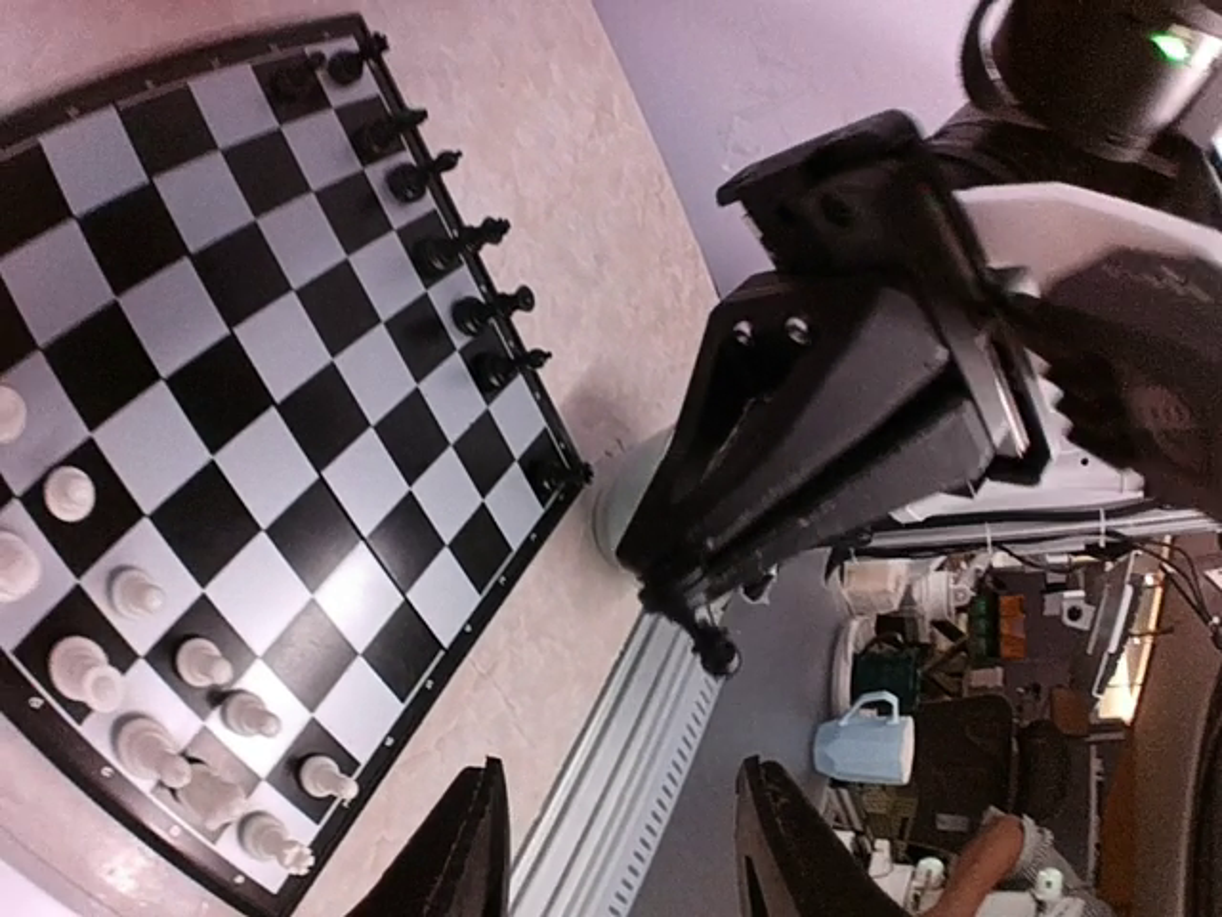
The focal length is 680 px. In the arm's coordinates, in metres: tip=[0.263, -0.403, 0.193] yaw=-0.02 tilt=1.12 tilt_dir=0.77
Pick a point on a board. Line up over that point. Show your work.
Board: at (231, 342)
Where the gripper would land: (208, 689)
Error right in the image ≈ -0.003 m
Error up in the image ≈ 0.118 m
Image right, in the arm's axes = (cos(yaw), sin(yaw)) = (cos(-0.02), sin(-0.02)) = (1.000, -0.020)
Image up, in the arm's axes = (-sin(yaw), cos(yaw)) = (0.020, 1.000)
Move = error right × image right + error up × image up = -0.003 × (1.000, -0.020) + 0.118 × (0.020, 1.000) = (-0.001, 0.118) m
Goal = tip + move = (0.263, -0.403) + (-0.001, 0.118) = (0.262, -0.285) m
Distance to move = √((-0.001)² + 0.118²) = 0.118 m
Already lined up (within 0.02 m)? 0.118 ≥ 0.02, so no
